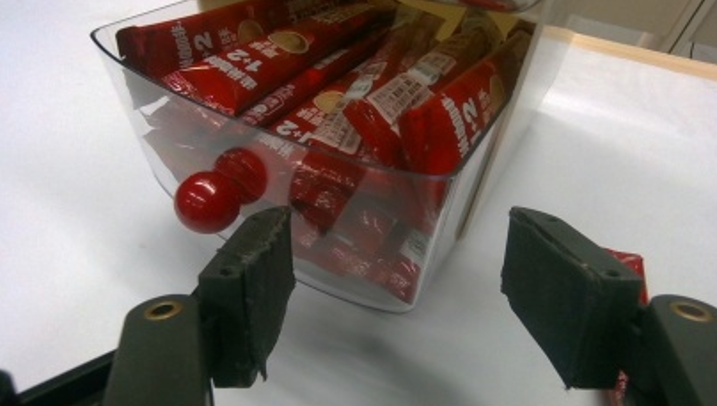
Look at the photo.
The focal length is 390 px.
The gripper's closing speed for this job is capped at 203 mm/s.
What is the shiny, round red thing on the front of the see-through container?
It is a ball-shaped knob for pulling the container.
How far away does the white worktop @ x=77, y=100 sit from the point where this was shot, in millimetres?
Roughly 237 millimetres.
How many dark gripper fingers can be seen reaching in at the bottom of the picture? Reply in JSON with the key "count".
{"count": 2}
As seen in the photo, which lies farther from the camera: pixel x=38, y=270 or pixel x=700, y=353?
Pixel x=38, y=270.
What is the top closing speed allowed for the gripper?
203 mm/s
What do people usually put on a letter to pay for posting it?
A postage stamp
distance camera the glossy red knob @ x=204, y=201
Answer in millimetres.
Roughly 95 millimetres.
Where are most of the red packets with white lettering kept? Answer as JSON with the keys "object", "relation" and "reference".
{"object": "red packets", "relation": "in", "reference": "clear plastic container"}
